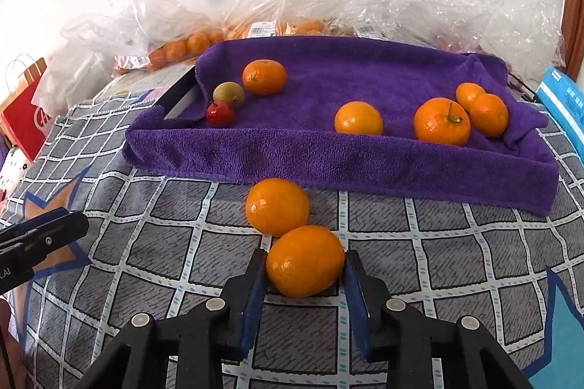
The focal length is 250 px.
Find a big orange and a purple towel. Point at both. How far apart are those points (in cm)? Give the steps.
Big orange: pixel (306, 260), depth ≈ 9.9 cm
Purple towel: pixel (283, 134), depth ≈ 13.5 cm
Offset across the image ≈ 6.0 cm
Depth offset = 13.5 − 9.9 = 3.6 cm
Distance = √(offset across the image² + depth offset²) = √(6.0² + 3.6²) = 7.0 cm
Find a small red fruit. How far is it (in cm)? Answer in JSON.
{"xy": [219, 116], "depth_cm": 18.6}
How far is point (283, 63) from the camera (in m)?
0.269
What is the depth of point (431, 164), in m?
0.130
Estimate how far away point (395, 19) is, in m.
0.264
